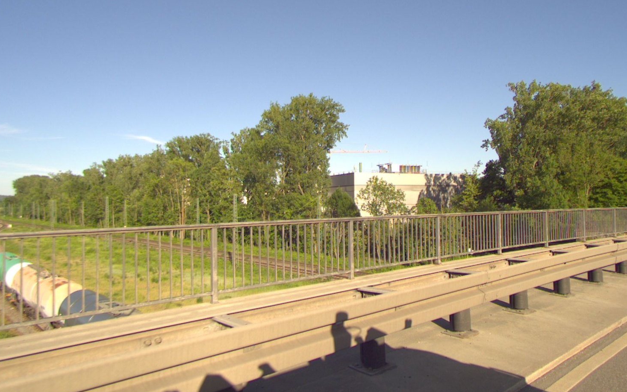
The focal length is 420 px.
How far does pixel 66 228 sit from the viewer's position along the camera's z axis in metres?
4.35

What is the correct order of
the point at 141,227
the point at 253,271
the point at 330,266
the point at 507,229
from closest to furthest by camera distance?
the point at 141,227 → the point at 507,229 → the point at 253,271 → the point at 330,266

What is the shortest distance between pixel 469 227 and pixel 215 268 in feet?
188

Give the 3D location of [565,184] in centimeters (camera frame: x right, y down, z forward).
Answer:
(3552, -149, 5962)

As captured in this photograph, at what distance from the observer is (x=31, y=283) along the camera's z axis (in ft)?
116

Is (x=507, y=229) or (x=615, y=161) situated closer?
(x=507, y=229)

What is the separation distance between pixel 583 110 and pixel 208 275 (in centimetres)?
7018

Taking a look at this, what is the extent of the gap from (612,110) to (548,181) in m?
32.4

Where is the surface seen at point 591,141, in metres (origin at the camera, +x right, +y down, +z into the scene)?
(40.24, -7.56, 61.08)

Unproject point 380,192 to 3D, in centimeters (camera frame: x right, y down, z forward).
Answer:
(1098, -60, 6982)

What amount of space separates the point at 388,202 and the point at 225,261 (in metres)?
28.2

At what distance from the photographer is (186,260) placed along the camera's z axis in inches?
2773

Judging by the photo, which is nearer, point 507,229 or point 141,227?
point 141,227

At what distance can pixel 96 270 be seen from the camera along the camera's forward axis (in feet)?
205

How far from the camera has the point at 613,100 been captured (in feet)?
260

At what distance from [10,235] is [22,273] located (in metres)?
42.7

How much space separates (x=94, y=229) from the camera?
4.54 meters

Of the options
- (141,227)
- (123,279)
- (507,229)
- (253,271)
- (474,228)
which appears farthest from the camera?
(253,271)

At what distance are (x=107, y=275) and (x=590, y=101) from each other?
8708cm

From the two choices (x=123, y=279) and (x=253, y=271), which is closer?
(x=123, y=279)

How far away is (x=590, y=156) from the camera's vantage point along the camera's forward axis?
59451 millimetres

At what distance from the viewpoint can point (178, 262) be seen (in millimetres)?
65991

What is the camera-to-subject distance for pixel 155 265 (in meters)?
65.0
